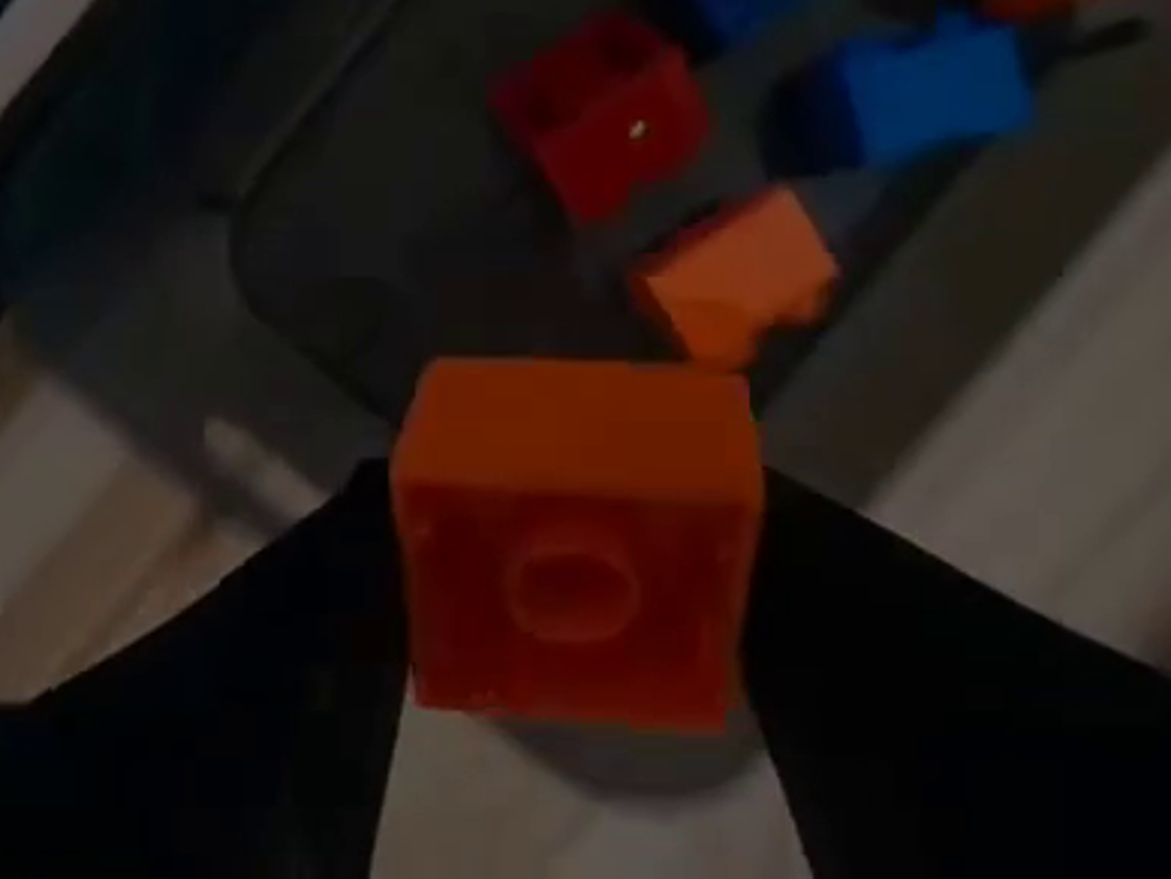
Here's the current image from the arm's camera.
Q: Which would a lidar pulse from the camera bounce back from sooner: the orange brick at (x=576, y=462) or the small red cube brick at (x=600, y=106)?
A: the orange brick
Q: A laser rangefinder at the camera fires one pulse that strikes both the small red cube brick at (x=600, y=106) and the orange brick at (x=576, y=462). Does the reflection off the small red cube brick at (x=600, y=106) come back earlier?
A: no
